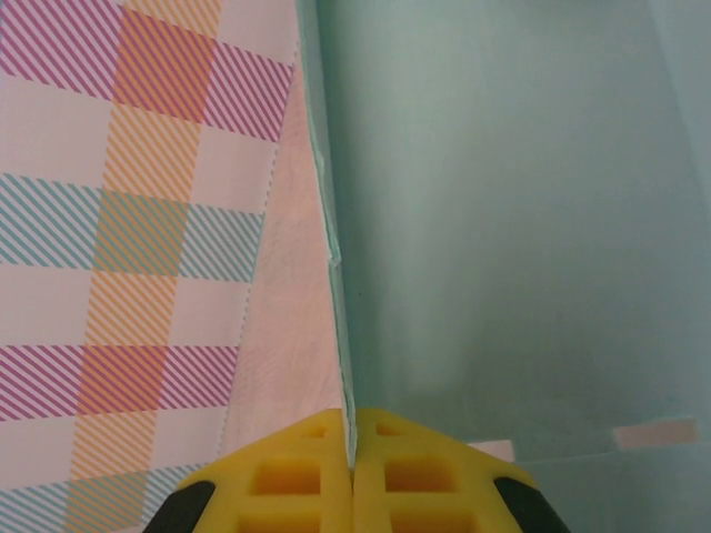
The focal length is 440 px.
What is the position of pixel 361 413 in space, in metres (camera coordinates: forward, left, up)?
(0.086, -0.002, -0.029)

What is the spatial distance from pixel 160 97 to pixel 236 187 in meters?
0.12

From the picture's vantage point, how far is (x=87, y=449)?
0.51 m

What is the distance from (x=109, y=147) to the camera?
0.44m

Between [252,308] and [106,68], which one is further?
[252,308]

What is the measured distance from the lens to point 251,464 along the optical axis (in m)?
0.07

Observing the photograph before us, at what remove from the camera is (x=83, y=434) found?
1.660 feet

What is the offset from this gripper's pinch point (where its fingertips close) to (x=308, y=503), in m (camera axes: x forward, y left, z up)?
(-0.034, 0.006, 0.003)

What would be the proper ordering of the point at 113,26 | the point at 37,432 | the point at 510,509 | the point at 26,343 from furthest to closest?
the point at 37,432 > the point at 26,343 > the point at 113,26 > the point at 510,509

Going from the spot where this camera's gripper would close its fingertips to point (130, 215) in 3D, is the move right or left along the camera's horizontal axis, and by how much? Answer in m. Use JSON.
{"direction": "left", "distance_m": 0.235}

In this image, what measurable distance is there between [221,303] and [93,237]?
0.16 m

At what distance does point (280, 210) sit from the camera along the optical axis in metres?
0.47

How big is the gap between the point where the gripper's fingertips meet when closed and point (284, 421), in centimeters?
34.3

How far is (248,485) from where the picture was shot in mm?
62

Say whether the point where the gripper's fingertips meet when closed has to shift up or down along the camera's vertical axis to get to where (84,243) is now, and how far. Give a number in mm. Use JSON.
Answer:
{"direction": "up", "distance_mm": 60}

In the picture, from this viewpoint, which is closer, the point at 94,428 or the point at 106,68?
the point at 106,68

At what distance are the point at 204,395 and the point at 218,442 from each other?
0.259ft

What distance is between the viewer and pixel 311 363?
376 mm

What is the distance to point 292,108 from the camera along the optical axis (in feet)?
1.51

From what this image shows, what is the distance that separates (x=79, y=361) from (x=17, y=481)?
155 millimetres

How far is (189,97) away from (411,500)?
48.6 centimetres

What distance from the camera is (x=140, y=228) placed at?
472mm

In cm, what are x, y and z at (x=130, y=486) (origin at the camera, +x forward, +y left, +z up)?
(55.2, 28.0, -28.0)

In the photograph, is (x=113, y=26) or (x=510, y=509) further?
(x=113, y=26)

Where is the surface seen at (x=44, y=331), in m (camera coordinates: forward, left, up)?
(0.456, 0.322, -0.067)

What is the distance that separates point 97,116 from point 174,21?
12.2 cm

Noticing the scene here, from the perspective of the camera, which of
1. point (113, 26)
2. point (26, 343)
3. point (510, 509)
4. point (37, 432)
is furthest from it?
point (37, 432)
